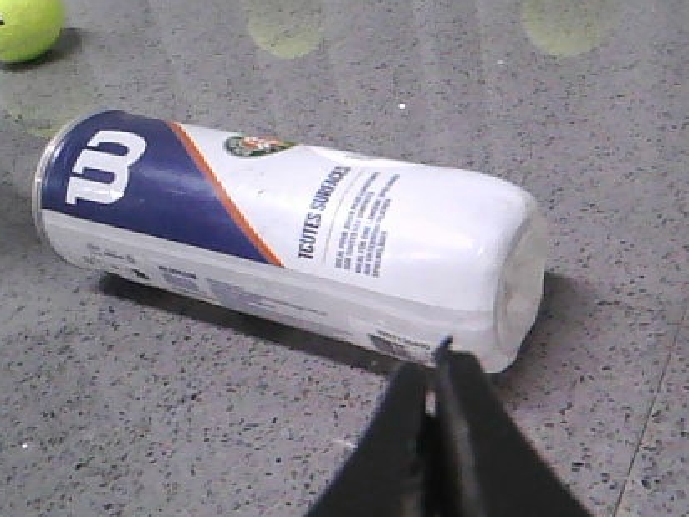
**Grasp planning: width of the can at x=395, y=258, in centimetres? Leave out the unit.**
7.0

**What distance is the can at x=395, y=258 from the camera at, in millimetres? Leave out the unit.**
284

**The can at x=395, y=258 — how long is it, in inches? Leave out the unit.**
8.5

